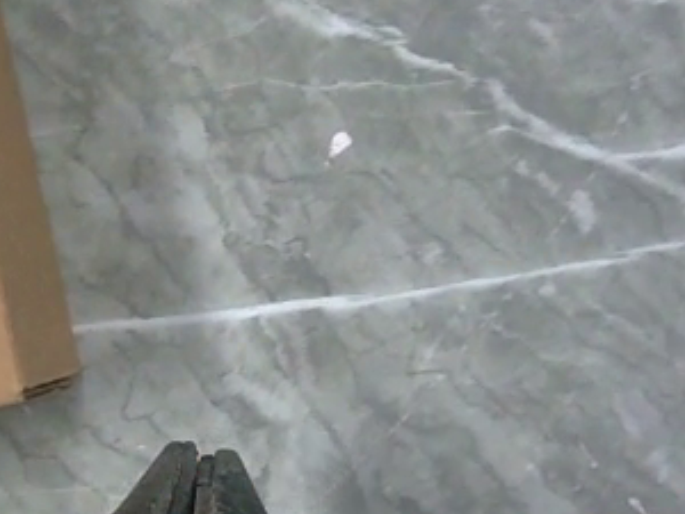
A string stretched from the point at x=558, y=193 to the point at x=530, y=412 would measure 48 millimetres.
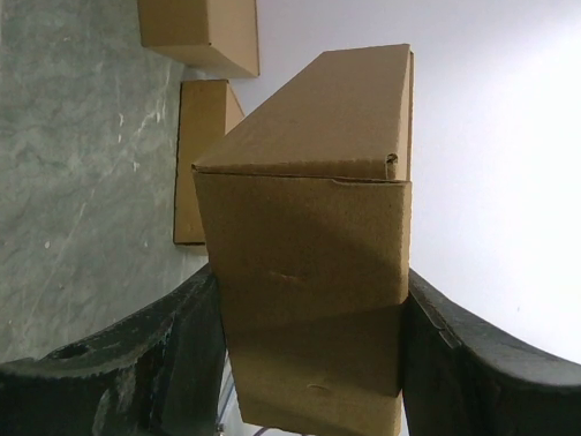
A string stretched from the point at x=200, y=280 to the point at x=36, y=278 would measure 178 millimetres.
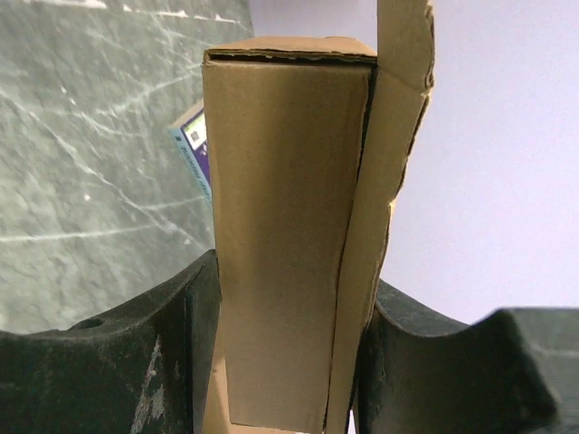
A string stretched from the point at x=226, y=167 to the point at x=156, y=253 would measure 320 millimetres.
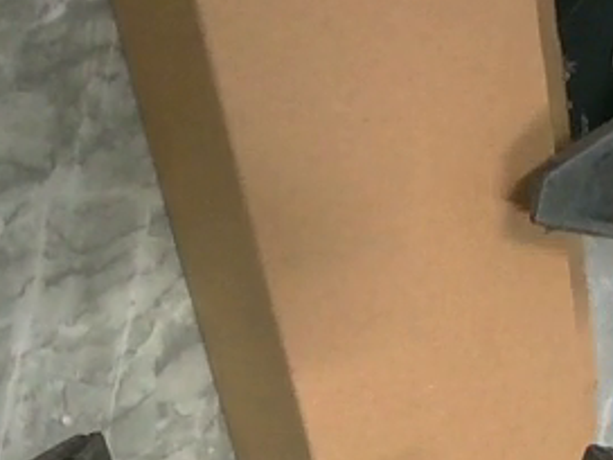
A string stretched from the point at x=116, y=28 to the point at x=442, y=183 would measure 89 millimetres.
